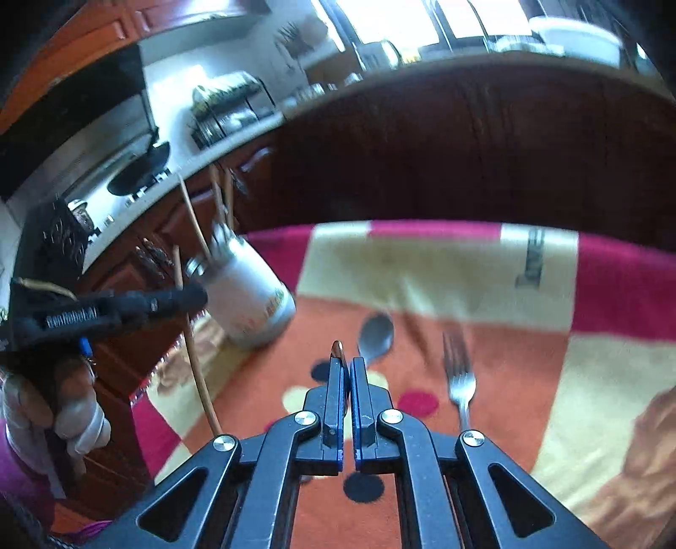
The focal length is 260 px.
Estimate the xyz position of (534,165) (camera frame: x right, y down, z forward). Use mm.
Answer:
(614, -427, 571)

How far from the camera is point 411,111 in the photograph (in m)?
0.684

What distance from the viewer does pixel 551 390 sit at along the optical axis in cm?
15.1

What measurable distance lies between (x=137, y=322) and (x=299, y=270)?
269 mm

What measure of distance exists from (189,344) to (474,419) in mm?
219

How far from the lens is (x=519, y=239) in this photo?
20.7 centimetres

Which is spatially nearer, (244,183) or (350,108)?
(350,108)

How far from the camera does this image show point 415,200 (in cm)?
97.3

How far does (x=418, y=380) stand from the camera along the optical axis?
216 mm

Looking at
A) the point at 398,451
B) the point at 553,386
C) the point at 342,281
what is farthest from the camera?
the point at 342,281

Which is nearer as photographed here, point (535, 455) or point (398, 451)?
point (398, 451)

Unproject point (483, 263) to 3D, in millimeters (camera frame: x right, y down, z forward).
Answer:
(140, -35, 226)

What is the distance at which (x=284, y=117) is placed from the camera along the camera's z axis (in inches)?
36.84

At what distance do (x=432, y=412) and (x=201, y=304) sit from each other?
0.644ft

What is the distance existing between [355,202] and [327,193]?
15.3cm

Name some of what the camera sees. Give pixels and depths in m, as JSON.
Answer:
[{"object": "silver metal spoon", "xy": [375, 336], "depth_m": 0.266}, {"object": "silver metal fork", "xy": [459, 378], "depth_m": 0.199}]

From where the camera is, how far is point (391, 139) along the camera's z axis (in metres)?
0.816

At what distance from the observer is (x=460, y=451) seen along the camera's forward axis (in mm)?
62
